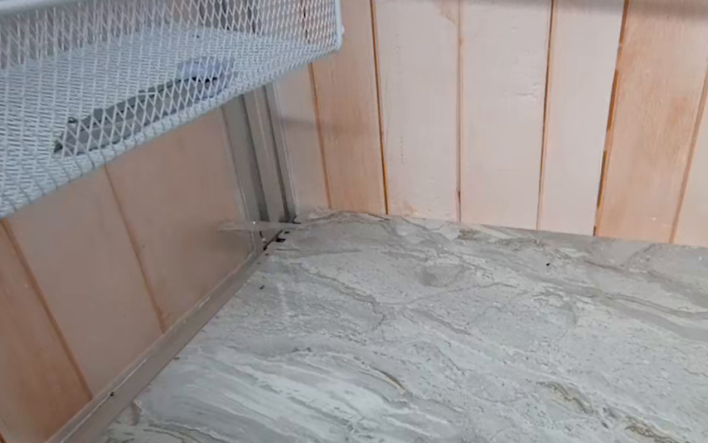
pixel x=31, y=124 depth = 0.218 meters
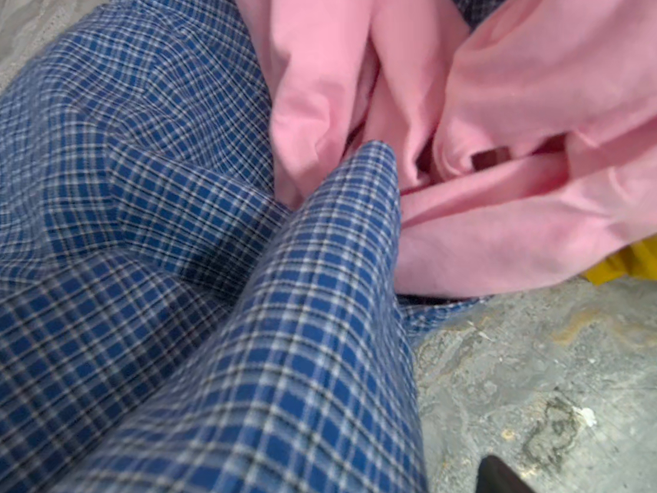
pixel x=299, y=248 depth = 0.092 meters
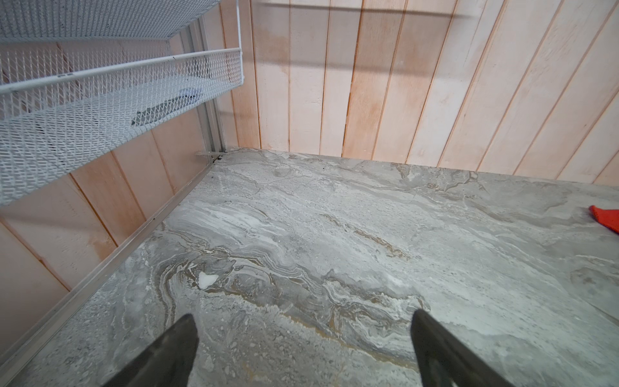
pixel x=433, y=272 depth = 0.242 meters
